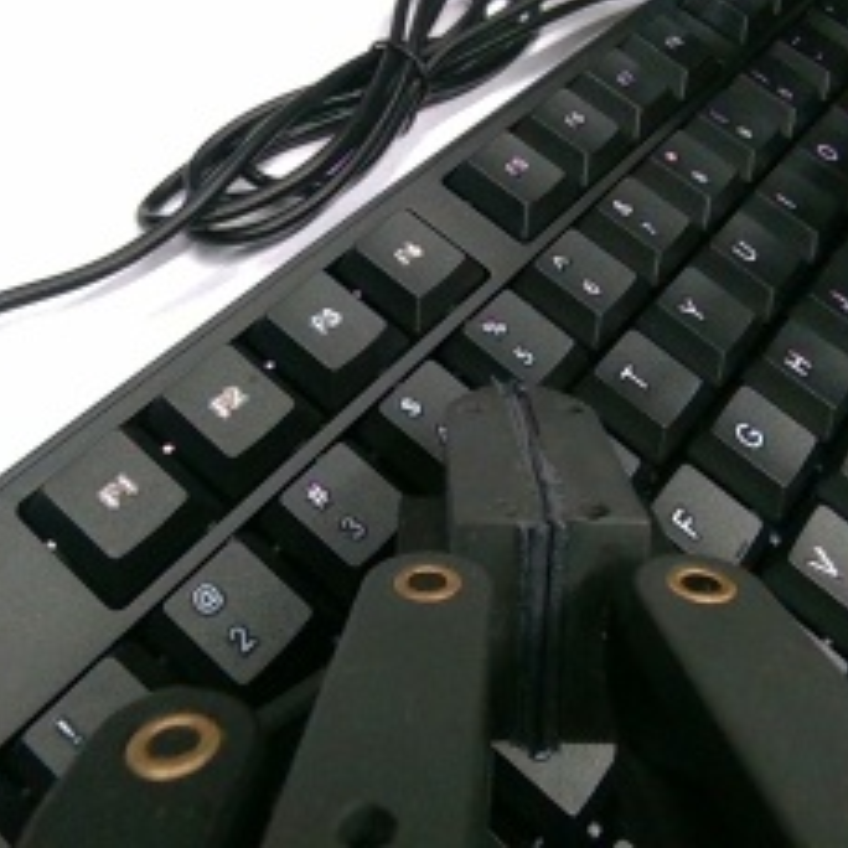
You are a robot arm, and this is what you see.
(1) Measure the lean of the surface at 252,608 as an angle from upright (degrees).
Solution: 86
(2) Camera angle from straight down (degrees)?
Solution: 30
